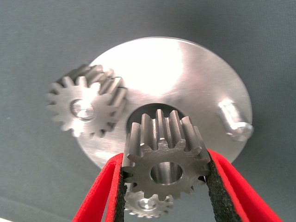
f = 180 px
<question>Please tell me the depth of the disc at x=185, y=69 as seen from the camera. Reply in plain English.</question>
<answer>Roughly 11.7 cm.</answer>
<question>Tell me the distance from the viewpoint to point x=170, y=111. Reply in plain English.</question>
<answer>Its depth is about 13.6 cm.</answer>
<question>Give me the depth of point x=182, y=33. Reply in plain English.</question>
<answer>Somewhere near 11.3 cm.</answer>
<question>Tell me the distance from the viewpoint to point x=182, y=22. Reply in plain English.</question>
<answer>Around 11.1 cm.</answer>
<question>Kindly provide the distance between point x=182, y=33 and the disc at x=185, y=69. Reply in plain English.</question>
<answer>That's roughly 2.3 cm.</answer>
<question>Where along the depth axis is point x=171, y=22, counting from the camera? Reply in plain English.</question>
<answer>Its depth is about 11.1 cm.</answer>
<question>How far is point x=171, y=22 from point x=144, y=175? Reply in plain English.</question>
<answer>Approximately 9.2 cm.</answer>
<question>Give me the depth of point x=144, y=175. Reply in plain English.</question>
<answer>I'd estimate 8.4 cm.</answer>
